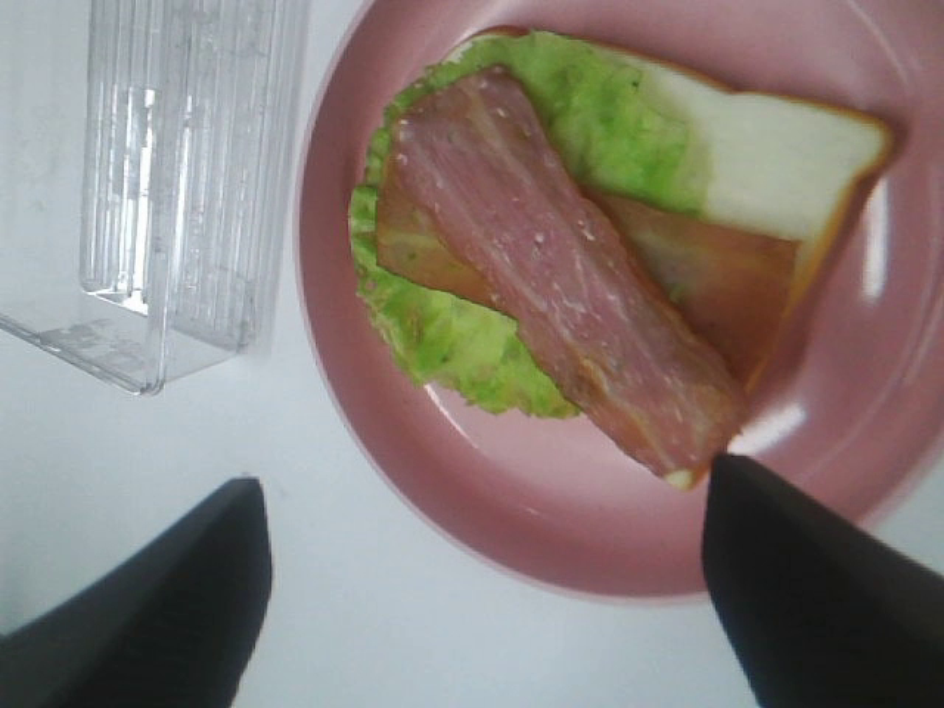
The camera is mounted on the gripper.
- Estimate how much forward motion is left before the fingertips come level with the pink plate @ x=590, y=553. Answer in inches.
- I'd say 3.5 inches.
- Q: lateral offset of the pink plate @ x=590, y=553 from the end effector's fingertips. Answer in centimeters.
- Approximately 3.9 centimeters right.
